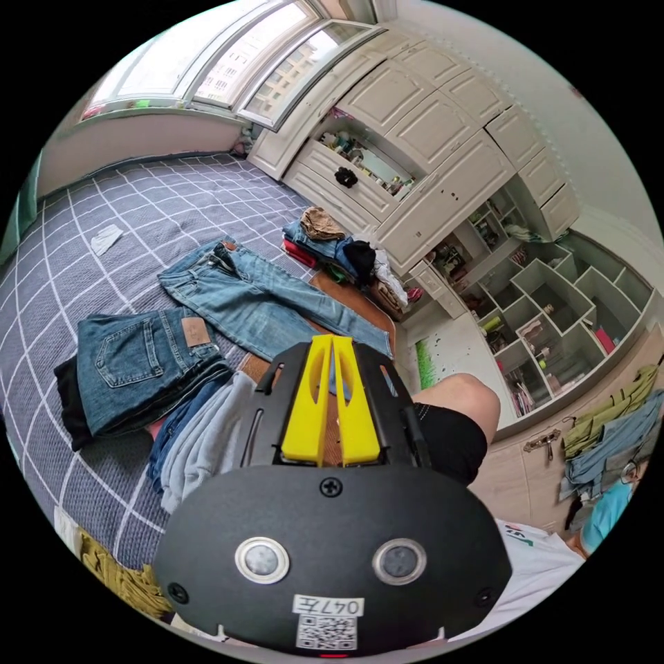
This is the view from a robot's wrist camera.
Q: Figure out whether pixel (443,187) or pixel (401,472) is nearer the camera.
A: pixel (401,472)
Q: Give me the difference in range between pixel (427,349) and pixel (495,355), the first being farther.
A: about 3.5ft
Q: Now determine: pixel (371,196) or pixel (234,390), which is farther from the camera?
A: pixel (371,196)
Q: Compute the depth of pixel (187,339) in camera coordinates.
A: about 1.8ft
